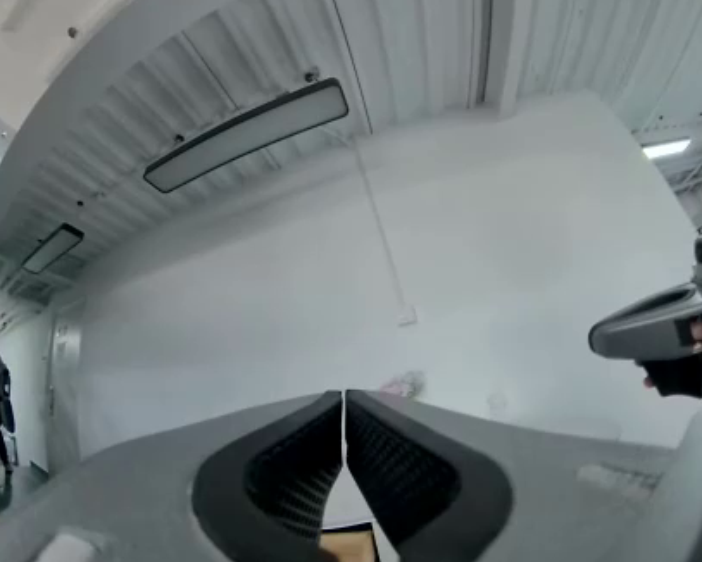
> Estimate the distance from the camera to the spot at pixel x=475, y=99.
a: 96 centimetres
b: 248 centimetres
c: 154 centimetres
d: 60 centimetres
c: 154 centimetres
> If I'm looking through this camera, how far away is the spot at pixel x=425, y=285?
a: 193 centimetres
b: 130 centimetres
b: 130 centimetres
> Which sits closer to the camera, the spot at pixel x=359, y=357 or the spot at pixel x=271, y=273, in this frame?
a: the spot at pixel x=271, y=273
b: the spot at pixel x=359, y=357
b: the spot at pixel x=359, y=357
